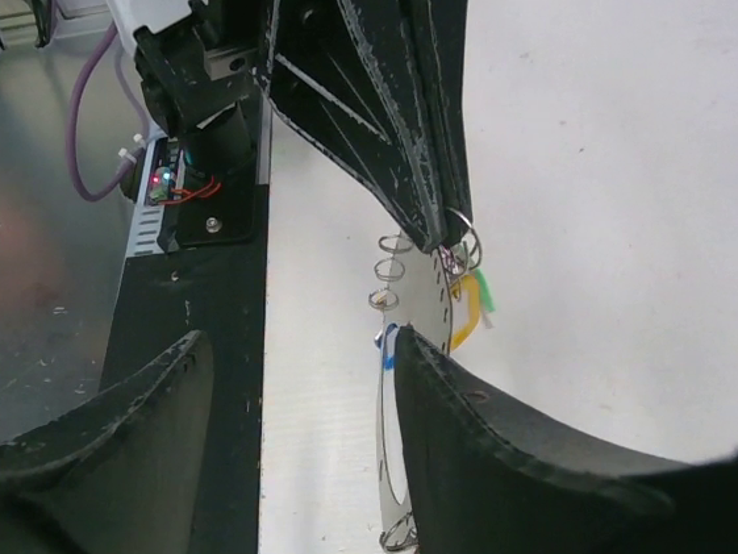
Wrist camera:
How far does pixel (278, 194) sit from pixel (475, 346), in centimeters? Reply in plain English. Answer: Roughly 21.7 cm.
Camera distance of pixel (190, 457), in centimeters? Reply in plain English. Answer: About 11.5 cm.
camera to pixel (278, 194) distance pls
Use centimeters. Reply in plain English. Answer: 49.9 cm from the camera.
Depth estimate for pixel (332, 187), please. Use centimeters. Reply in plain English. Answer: Roughly 49.7 cm.
